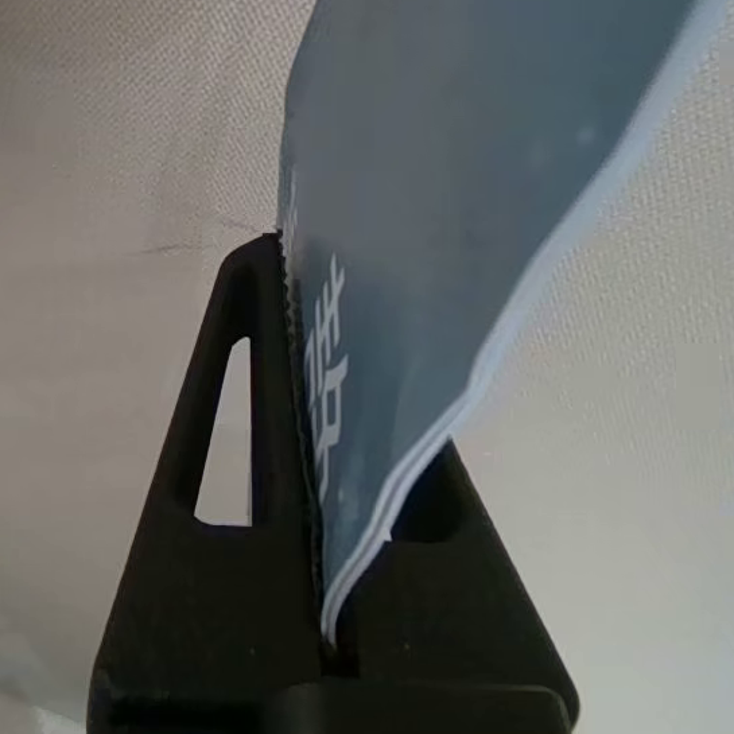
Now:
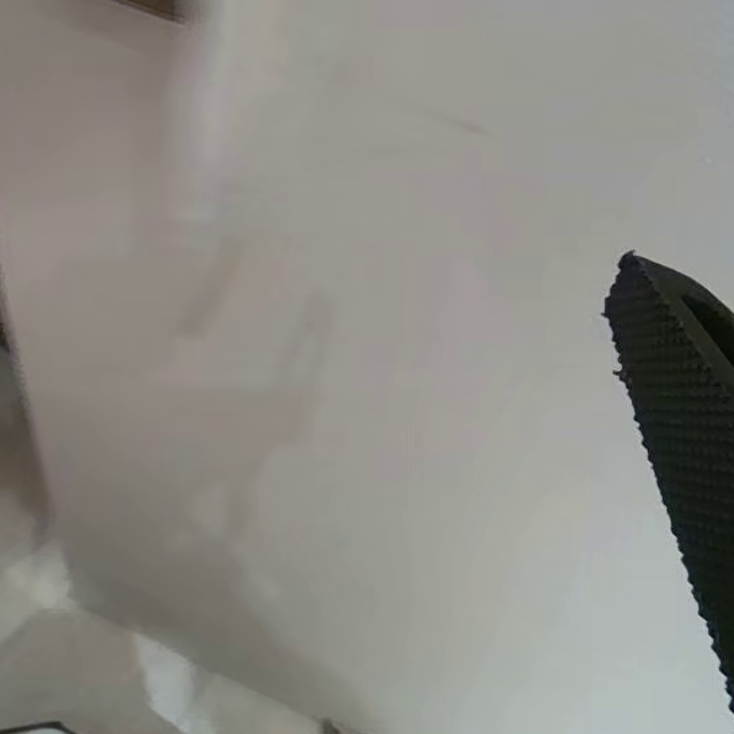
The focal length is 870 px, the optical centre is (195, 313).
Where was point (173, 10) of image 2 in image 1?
out of view
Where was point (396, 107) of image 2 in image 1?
[169, 209]
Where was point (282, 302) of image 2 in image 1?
[103, 396]
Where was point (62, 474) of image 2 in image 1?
out of view
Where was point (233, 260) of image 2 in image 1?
[47, 356]
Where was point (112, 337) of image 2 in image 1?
out of view
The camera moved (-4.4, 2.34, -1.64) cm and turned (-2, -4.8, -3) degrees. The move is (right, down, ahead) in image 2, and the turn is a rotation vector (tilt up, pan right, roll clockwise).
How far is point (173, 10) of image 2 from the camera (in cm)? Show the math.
In image 1: out of view, so can't triangulate
Estimated depth ≈ 23.2 cm
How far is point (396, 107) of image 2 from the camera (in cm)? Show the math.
In image 1: (169, 209)
Lens distortion: small
Corrected for the turn = (169, 209) rotated by (2, 4.8, 3) degrees = (248, 179)
Disparity in x = 248 − 396 = -148 px
Pixels from centre = 248 − 195 = 53 px
Depth = (focal length × move right − pixels from centre × move ahead) ÷ disparity = (870 × (-4.4) − 53 × (-1.64)) ÷ (-148) = (-3828 − (-86.92)) ÷ (-148) = -3741.08 ÷ (-148) = 25.3 cm
